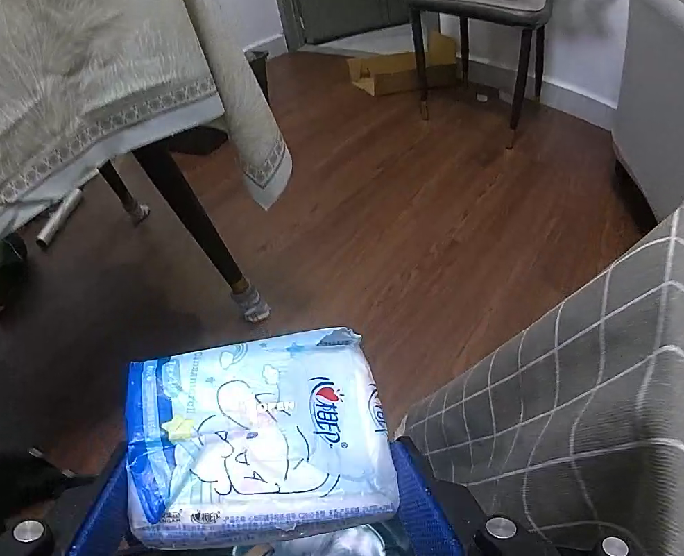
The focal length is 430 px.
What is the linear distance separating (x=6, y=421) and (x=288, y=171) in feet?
1.524

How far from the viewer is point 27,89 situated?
283mm

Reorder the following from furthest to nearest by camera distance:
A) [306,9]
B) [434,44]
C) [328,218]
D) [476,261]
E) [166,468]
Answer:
[306,9]
[434,44]
[328,218]
[476,261]
[166,468]

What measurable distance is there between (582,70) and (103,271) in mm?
1701

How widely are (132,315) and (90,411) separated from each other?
23.5 cm

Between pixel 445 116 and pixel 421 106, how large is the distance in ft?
0.286

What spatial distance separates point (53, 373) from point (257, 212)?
0.615 m

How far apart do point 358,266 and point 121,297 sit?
53.1cm

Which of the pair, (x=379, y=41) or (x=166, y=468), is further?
(x=379, y=41)

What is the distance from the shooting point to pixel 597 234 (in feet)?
3.013

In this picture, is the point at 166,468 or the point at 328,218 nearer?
the point at 166,468

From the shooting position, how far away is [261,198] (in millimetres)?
543

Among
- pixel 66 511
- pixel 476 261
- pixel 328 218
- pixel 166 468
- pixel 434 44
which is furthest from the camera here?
pixel 434 44

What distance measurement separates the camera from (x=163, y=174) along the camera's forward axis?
553 mm

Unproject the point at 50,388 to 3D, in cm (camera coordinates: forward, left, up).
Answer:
(70.4, 59.4, -21.7)

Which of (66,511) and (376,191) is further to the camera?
(376,191)

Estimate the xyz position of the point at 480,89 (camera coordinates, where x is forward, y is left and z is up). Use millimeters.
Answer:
(1512, -569, 745)

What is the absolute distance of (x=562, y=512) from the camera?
0.146 m

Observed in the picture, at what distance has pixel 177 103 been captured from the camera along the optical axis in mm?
394

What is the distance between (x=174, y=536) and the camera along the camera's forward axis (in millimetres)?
83

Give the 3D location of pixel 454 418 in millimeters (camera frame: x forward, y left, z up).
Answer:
(322, -93, -109)

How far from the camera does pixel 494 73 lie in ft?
4.870

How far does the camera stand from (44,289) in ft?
3.009
